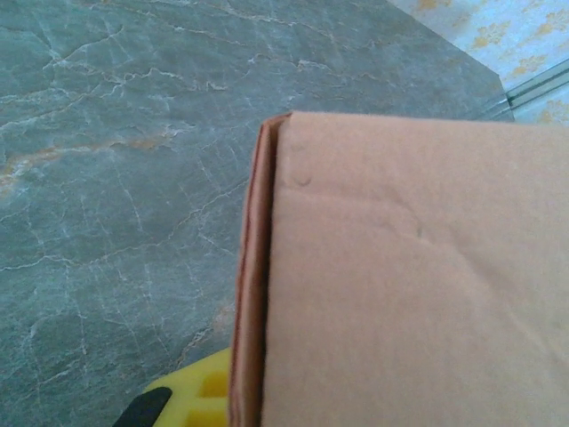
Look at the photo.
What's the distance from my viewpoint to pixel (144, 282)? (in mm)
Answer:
162 millimetres.
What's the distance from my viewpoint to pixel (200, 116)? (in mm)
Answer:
209 millimetres.
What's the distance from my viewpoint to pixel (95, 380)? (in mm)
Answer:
140 millimetres.
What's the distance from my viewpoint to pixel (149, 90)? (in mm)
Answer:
194 millimetres.
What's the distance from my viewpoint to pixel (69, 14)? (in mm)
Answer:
180 millimetres.
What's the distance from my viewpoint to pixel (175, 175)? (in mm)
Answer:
188 millimetres.
